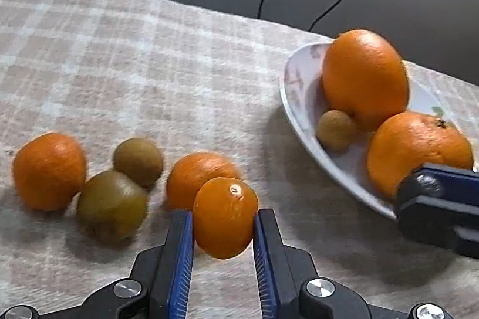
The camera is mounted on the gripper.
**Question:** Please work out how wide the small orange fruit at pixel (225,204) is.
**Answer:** 0.8 in.

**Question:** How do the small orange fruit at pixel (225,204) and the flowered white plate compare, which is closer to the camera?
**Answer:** The small orange fruit.

